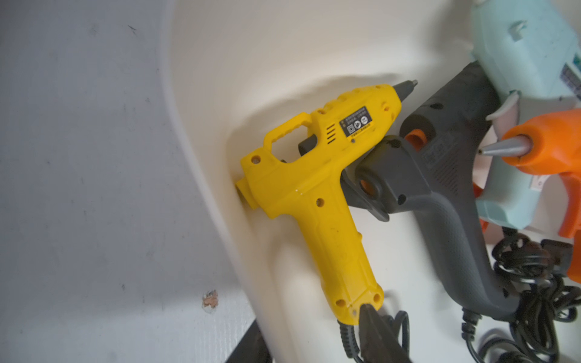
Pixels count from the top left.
<question>Up or down in the image to point at the yellow gun?</question>
<answer>Up.</answer>
<question>Tool tip moves 4.3 cm along its heading. Still short of the yellow gun afterwards? Return a boolean.</question>
<answer>False</answer>
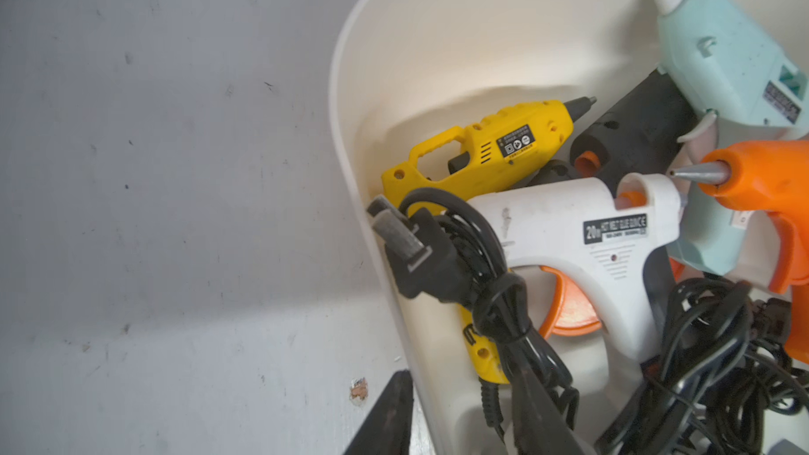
<question>Up or down in the image to point at the orange gun?</question>
<answer>Up.</answer>
<question>Tool tip moves 2 cm along its heading. Still short of the orange gun afterwards? Return a boolean.</question>
<answer>True</answer>
